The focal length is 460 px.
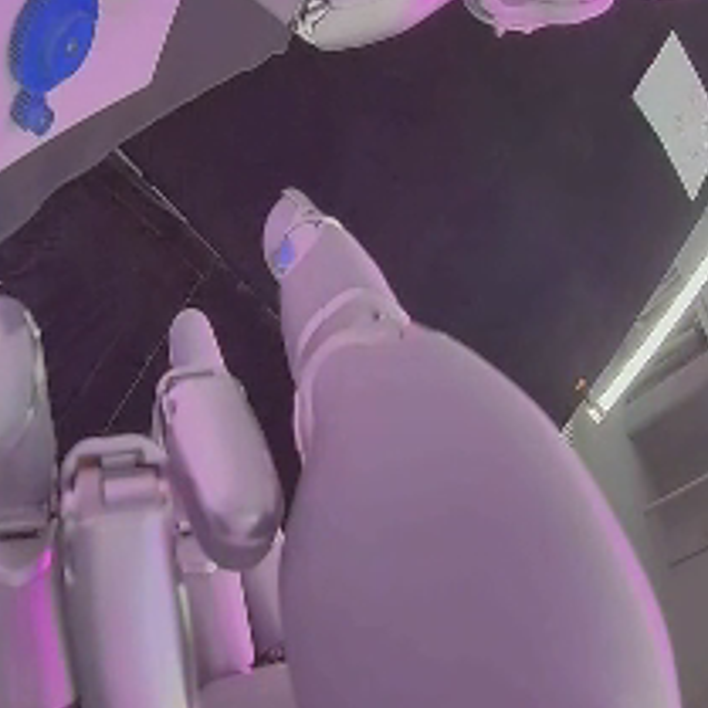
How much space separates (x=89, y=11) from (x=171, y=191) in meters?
0.804

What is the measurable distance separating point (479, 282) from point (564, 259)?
226 mm

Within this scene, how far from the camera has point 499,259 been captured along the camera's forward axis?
41.26 inches

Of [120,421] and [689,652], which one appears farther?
[689,652]

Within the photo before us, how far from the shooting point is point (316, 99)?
0.944m

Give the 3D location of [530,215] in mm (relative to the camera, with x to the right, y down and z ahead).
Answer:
(418, -266, 1028)

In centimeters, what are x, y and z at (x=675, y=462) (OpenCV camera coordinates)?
(193.0, 49.0, 232.1)

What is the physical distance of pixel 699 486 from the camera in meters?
2.245

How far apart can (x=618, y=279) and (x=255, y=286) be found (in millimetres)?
906

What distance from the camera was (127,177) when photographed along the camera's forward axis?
89.4 cm

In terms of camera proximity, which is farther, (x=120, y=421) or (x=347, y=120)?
(x=347, y=120)

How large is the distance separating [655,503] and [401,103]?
2.480 metres

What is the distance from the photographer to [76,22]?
197mm

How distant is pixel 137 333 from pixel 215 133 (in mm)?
395

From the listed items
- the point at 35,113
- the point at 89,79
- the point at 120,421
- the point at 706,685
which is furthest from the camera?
the point at 706,685

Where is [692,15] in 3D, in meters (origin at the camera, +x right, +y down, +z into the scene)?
(0.924, -0.750, 0.933)

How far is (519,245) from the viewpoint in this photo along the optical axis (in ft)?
3.420

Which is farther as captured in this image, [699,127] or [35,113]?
[699,127]

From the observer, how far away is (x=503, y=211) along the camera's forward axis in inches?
40.27

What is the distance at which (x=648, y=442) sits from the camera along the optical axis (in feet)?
7.897

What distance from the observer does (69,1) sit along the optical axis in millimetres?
187

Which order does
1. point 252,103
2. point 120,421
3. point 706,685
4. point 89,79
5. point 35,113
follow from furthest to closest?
1. point 706,685
2. point 252,103
3. point 120,421
4. point 89,79
5. point 35,113

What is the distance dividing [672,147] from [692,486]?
2.028 meters
